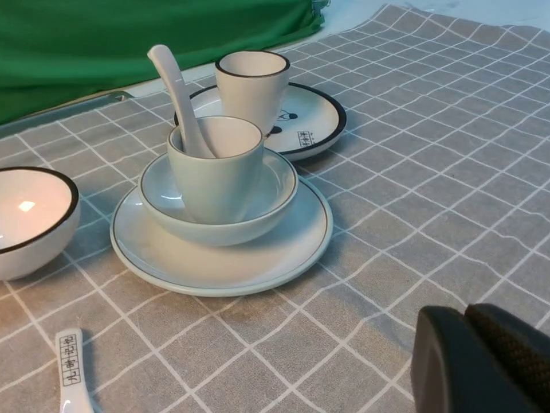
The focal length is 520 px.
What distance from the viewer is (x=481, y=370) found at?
0.299 feet

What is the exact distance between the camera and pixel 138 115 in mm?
615

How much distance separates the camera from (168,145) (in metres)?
0.383

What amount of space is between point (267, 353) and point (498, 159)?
352mm

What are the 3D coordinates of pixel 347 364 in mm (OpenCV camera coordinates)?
(47, 102, 335)

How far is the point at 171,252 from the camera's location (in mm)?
404

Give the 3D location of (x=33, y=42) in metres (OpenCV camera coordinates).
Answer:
(-0.276, -0.187, 0.586)

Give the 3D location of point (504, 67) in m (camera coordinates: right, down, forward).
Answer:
(0.330, -0.199, 0.766)

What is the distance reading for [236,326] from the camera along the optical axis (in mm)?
357

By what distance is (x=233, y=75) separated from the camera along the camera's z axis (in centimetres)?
50.7

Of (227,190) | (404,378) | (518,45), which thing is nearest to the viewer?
(404,378)

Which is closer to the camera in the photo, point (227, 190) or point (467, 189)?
point (227, 190)

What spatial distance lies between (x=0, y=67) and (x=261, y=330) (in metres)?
0.436

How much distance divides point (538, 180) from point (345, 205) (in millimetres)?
200

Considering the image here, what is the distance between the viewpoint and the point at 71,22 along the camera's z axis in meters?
0.606

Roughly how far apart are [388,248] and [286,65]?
0.222m

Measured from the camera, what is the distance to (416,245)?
1.423 ft

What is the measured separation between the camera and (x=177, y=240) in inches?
16.26

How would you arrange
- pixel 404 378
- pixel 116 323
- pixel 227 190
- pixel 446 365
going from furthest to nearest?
pixel 227 190 → pixel 116 323 → pixel 404 378 → pixel 446 365

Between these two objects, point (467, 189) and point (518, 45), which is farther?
point (518, 45)

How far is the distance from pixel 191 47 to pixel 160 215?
1.403ft

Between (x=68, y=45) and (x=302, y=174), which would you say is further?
(x=68, y=45)

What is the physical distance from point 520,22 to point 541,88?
28.5 cm
